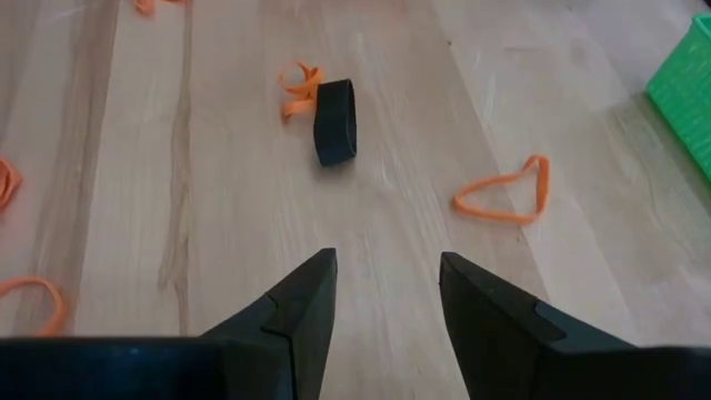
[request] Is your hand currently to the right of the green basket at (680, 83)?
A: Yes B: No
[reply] B
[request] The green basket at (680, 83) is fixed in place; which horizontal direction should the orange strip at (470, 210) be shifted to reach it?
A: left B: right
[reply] B
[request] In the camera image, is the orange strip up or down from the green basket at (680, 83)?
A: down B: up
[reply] A
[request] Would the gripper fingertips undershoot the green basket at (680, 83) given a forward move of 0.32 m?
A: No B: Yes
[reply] A
